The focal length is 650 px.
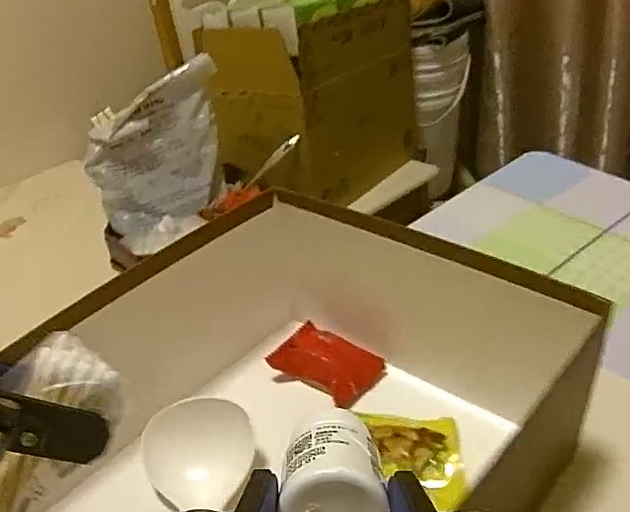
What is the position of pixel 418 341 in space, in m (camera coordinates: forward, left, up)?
(0.422, -0.068, -0.056)

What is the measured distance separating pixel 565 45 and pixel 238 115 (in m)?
0.837

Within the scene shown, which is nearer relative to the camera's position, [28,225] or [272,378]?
[272,378]

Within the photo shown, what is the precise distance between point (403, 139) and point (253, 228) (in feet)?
3.741

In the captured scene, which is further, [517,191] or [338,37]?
[338,37]

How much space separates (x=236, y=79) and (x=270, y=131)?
0.121 metres

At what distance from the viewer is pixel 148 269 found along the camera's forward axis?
1.250ft

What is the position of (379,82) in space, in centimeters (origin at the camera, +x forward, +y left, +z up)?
(136.5, -13.5, 37.5)

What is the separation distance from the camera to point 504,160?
5.738ft

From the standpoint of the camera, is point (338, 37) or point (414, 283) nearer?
point (414, 283)

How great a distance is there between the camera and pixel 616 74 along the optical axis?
4.600 feet

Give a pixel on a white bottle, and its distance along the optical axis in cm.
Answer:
[336, 484], 11.0 cm

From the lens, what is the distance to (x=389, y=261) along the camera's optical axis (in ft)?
1.325

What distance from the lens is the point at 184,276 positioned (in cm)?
40.0

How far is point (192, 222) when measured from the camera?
1.179 m

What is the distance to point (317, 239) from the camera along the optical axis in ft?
1.423

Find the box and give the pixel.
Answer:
(554, 417)

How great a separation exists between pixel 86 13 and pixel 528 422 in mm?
1638

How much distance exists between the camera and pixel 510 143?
1738mm
